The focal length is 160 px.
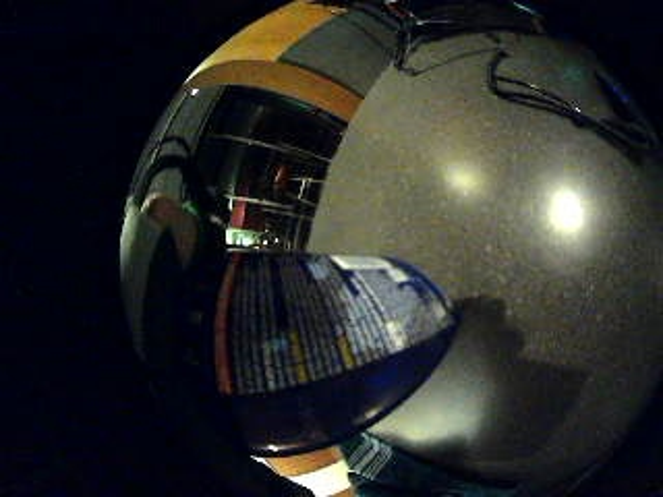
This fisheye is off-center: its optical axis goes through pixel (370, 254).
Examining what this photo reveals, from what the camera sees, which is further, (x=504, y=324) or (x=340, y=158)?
(x=340, y=158)

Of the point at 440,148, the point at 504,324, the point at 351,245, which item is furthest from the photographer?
the point at 351,245

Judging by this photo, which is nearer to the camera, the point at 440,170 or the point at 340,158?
the point at 440,170

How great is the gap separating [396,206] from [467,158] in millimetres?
78

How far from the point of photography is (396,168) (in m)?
0.153

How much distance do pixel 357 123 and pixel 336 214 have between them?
179 mm

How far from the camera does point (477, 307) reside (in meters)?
0.090

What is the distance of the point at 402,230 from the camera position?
143 millimetres

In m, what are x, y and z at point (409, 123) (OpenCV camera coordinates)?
(0.045, -0.153, 0.144)

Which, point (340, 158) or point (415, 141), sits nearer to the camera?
point (415, 141)

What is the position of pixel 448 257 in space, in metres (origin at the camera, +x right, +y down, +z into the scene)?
(0.058, 0.003, 0.110)

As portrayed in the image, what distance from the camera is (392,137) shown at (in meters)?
0.162

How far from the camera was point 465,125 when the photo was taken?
0.097m

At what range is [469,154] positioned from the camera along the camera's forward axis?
0.098 m

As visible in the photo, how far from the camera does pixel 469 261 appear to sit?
0.322 ft

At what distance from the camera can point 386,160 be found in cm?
16.6

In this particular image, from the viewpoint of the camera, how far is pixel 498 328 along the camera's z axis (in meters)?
0.077

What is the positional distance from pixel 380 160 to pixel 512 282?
7.19 inches

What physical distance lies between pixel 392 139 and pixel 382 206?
0.088 m

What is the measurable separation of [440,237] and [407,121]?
14.9 centimetres

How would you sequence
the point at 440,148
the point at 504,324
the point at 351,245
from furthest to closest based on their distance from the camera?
the point at 351,245 > the point at 440,148 > the point at 504,324

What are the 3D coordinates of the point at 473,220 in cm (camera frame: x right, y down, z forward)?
(7.3, -2.4, 9.7)

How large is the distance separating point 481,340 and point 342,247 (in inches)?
7.14
